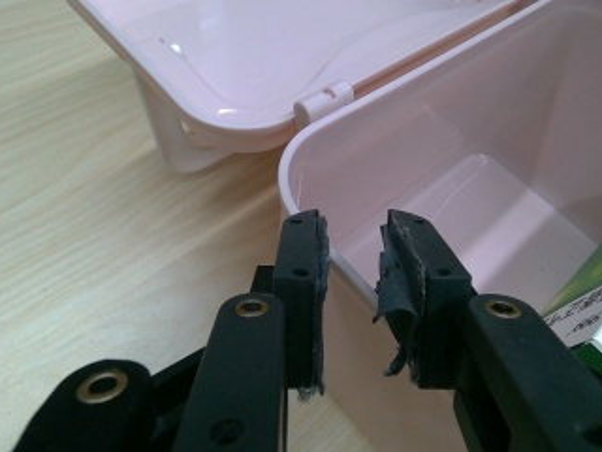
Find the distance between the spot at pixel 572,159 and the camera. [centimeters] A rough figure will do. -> 25
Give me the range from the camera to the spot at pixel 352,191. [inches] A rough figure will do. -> 8
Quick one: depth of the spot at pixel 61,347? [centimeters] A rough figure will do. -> 21
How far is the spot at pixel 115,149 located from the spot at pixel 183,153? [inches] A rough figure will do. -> 3
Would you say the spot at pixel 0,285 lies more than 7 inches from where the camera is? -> yes
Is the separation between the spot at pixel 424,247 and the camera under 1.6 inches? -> no
